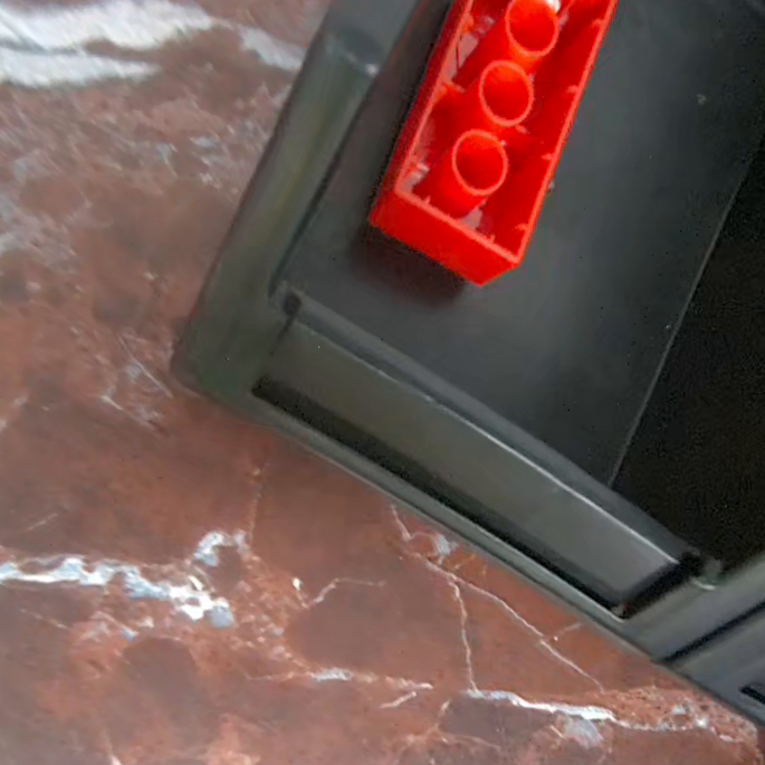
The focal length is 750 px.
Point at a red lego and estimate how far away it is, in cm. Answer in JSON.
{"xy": [483, 139], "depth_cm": 16.3}
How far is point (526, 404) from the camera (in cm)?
18.7
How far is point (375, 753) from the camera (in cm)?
17.9
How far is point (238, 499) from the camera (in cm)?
17.1
